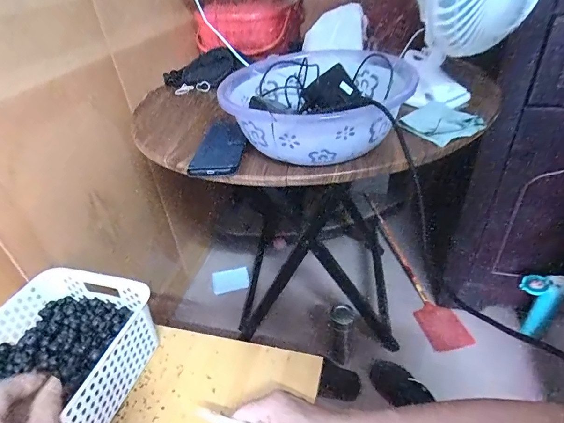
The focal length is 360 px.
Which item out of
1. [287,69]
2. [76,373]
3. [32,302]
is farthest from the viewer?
[287,69]

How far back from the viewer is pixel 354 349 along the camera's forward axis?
103.5cm

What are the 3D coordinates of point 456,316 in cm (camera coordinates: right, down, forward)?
(54.8, 33.0, 113.0)

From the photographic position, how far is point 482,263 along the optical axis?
43.46 inches

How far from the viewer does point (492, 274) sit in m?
1.11

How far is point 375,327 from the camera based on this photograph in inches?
40.96

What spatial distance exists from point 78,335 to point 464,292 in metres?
1.10

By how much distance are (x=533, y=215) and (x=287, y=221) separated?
79.6cm

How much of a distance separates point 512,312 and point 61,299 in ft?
4.05

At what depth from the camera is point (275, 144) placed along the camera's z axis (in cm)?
49.6

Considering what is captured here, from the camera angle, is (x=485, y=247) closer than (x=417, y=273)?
Yes

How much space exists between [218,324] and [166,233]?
1.310ft

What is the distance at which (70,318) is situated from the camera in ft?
1.77

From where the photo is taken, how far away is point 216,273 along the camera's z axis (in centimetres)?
134.2

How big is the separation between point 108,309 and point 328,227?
97.7cm

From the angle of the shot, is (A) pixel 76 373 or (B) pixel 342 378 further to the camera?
(B) pixel 342 378

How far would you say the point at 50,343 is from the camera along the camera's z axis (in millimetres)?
501

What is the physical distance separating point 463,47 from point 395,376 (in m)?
0.84

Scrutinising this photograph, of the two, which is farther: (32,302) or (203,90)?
(203,90)

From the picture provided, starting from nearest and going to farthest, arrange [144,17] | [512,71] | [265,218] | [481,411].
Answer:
1. [481,411]
2. [512,71]
3. [144,17]
4. [265,218]

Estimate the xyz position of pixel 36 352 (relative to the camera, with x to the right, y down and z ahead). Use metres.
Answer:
(-0.334, 0.192, 0.490)

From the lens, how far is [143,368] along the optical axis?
1.718ft

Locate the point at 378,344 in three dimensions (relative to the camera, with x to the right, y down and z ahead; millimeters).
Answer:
(282, 389, 1051)
